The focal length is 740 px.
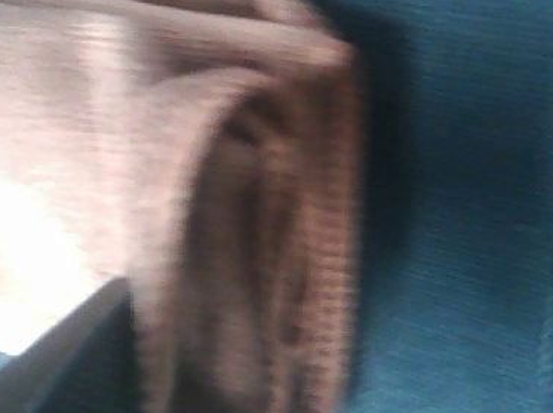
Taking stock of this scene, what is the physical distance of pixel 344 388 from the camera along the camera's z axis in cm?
15.5

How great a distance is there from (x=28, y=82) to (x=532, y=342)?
0.336 feet

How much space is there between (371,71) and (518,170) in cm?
3.2

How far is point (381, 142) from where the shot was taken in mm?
138

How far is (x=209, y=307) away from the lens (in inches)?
4.63

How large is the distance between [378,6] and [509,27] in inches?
0.94

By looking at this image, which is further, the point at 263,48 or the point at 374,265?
the point at 374,265

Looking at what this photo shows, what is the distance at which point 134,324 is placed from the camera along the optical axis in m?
0.11

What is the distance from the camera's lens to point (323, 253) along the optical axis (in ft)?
0.42

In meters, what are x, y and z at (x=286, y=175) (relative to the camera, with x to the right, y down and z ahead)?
(0.002, -0.005, 0.119)

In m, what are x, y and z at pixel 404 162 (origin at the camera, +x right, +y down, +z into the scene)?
(0.024, -0.008, 0.137)

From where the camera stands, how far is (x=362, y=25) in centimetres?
13.3

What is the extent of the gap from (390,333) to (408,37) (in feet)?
0.20

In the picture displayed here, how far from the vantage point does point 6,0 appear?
14.4 centimetres

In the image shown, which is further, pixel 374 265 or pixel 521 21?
pixel 374 265

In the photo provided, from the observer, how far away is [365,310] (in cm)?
15.1

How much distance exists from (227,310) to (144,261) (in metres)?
0.02

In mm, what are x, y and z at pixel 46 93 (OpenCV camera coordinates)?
(-40, -20, 134)

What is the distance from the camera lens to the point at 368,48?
0.438 ft
